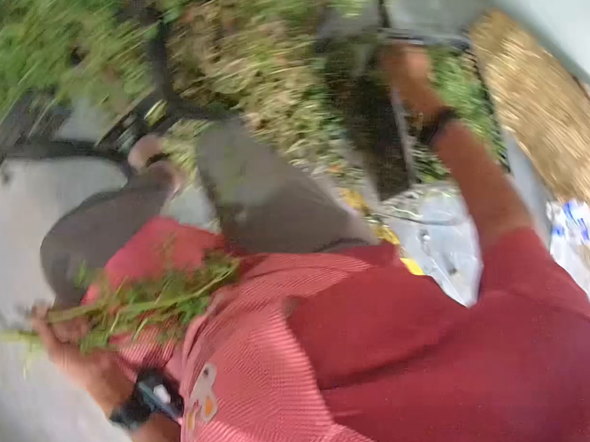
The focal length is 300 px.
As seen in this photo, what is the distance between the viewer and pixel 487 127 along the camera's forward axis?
0.669 meters

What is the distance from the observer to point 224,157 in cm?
44.2

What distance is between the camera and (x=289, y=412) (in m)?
0.172

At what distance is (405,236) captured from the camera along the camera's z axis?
0.963 m

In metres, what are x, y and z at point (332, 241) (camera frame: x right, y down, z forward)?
(0.051, 0.029, 0.405)

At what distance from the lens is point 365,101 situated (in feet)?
2.946

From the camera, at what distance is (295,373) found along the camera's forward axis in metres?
0.195

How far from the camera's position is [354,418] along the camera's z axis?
6.02 inches

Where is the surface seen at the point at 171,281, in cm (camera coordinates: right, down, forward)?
(-14.6, 7.2, 32.5)

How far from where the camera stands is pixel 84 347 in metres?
0.249

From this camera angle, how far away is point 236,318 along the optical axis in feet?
0.955
